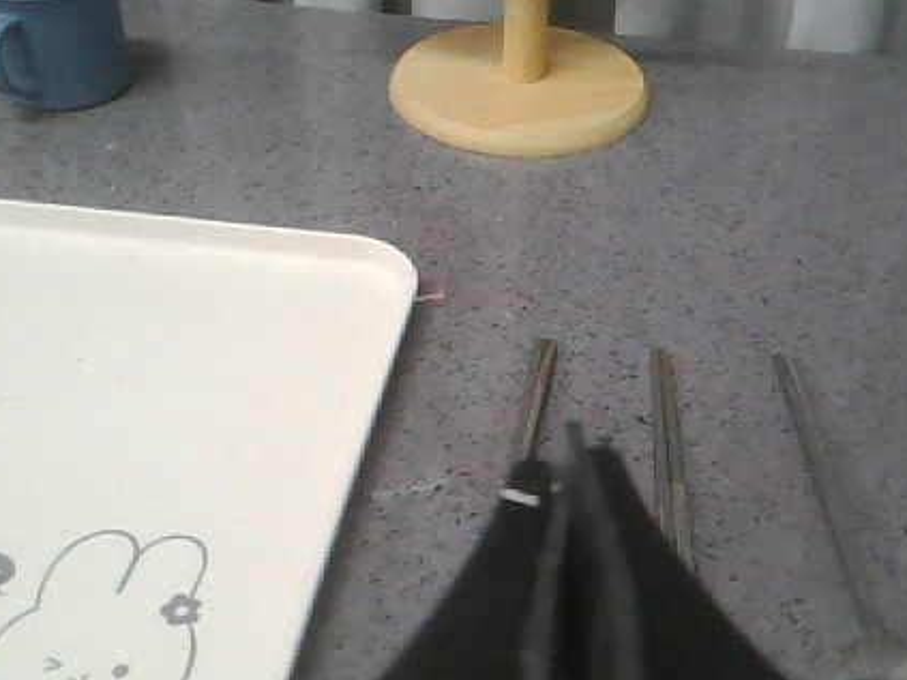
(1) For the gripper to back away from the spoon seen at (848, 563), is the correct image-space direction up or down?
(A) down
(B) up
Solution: B
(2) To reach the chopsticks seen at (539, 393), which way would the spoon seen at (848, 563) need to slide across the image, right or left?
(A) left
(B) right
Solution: A
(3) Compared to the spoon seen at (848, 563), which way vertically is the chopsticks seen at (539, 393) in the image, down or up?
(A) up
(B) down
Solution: A
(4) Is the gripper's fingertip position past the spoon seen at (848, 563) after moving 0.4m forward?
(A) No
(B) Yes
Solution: B
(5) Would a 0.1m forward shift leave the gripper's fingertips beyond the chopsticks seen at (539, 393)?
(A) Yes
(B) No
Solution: B
